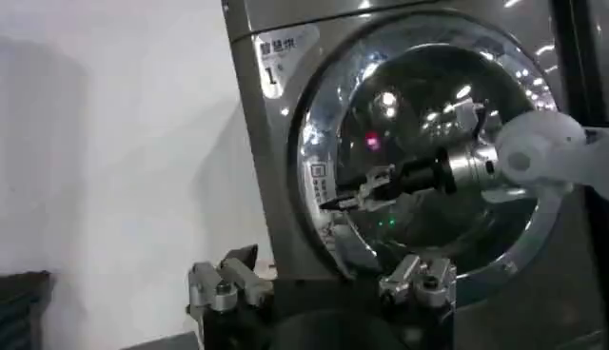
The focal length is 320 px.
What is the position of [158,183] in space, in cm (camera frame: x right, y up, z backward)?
(-65.2, -1.8, -139.0)

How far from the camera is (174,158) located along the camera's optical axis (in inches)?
55.22

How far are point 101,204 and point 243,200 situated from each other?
0.607m

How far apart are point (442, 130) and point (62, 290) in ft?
5.206

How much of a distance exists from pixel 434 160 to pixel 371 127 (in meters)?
0.183

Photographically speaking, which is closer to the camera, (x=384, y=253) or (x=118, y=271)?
(x=384, y=253)

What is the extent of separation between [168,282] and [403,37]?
133.8 cm

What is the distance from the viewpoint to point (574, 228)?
633 mm

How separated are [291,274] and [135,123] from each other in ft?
3.744

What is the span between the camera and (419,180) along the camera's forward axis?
458 millimetres

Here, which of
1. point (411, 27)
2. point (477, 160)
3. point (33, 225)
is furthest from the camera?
point (33, 225)

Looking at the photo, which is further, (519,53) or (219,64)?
(219,64)

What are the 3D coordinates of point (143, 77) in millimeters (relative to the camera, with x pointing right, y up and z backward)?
(-723, 453, -1392)

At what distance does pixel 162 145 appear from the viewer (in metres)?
1.396

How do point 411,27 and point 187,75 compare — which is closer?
point 411,27

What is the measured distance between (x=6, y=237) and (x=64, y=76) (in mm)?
714

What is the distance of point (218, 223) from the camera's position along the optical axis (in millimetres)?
1420

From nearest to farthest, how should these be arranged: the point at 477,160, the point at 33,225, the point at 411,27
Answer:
the point at 477,160, the point at 411,27, the point at 33,225

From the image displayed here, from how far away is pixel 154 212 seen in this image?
4.540 ft

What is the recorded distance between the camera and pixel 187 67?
1.422 meters

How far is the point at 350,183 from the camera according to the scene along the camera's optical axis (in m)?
0.568

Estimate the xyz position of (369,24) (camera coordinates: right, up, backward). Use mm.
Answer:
(121, 292, -589)

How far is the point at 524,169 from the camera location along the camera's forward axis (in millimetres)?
382
